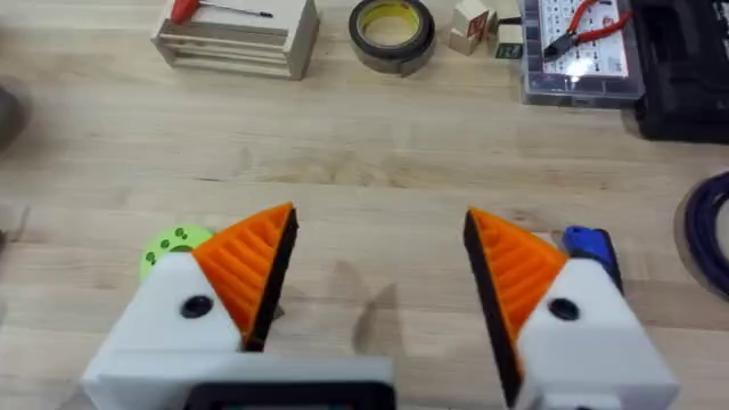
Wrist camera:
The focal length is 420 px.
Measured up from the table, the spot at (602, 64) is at 3.7 cm.
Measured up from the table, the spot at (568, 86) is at 3.5 cm.
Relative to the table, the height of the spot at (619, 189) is 0.0 cm.
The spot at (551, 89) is 3.3 cm above the table.
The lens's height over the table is 44.4 cm.
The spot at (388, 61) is 2.4 cm above the table.
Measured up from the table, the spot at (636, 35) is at 3.7 cm.
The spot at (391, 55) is 2.5 cm above the table.
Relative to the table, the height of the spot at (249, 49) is 2.4 cm.
